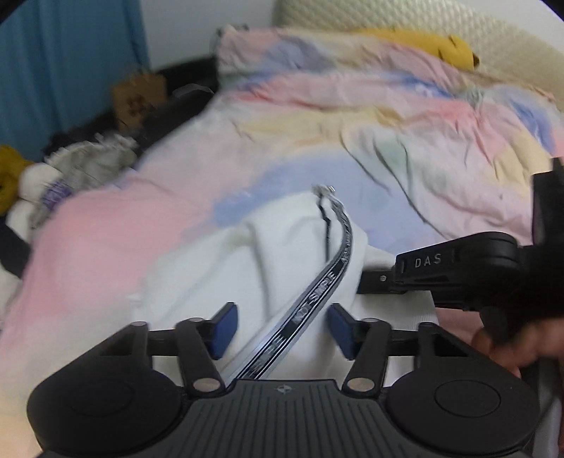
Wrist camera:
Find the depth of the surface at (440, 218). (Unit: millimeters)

Approx. 339 millimeters

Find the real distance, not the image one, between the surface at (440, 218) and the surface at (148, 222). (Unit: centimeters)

Approx. 41 centimeters

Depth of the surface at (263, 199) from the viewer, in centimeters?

Approx. 38 centimeters

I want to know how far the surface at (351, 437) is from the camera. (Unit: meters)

Approx. 0.05 meters

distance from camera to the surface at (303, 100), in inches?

Approx. 25 inches

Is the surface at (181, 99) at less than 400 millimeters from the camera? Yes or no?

No

